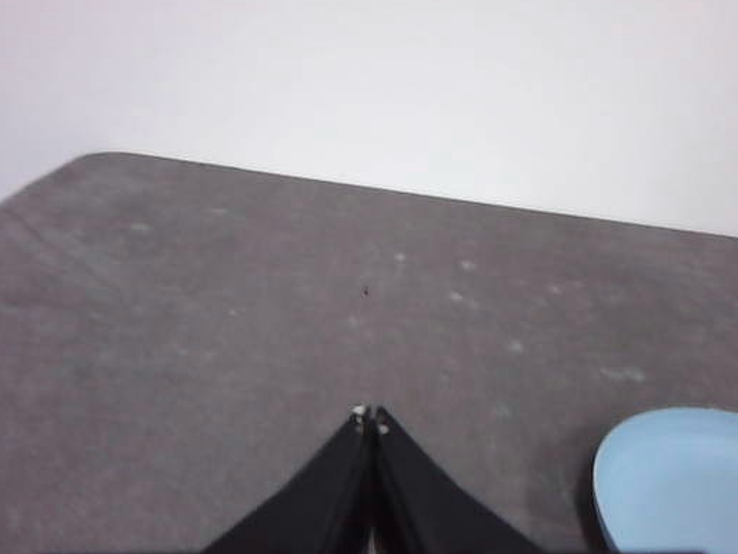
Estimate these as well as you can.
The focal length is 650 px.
<question>Which is at a greater distance from the camera, the spot at pixel <530, 269> or the spot at pixel <631, 336>?</question>
<answer>spot at pixel <530, 269></answer>
<question>Give the depth of the spot at pixel <360, 256> relative to the camera. In inches, please. Round it. Digits only.</question>
<answer>24</answer>
<question>Between the spot at pixel <287, 506> and the spot at pixel <209, 323>, which is nearer the lens?</question>
<answer>spot at pixel <287, 506></answer>
<question>How far into the scene is the spot at pixel <314, 401>, counting from the camera? In inches, please. Round it. Digits only.</question>
<answer>16</answer>
<question>What depth does the camera see the spot at pixel <628, 90> at? In inches, please. Round it. Digits only.</question>
<answer>29</answer>
<question>what's the real distance the spot at pixel <530, 269> to the spot at pixel <314, 401>
In inches, please. Round it. Digits only.</question>
<answer>12</answer>
